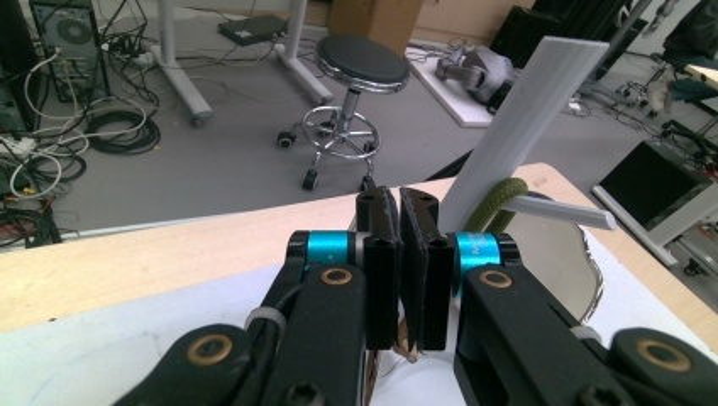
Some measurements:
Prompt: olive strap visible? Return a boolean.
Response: true

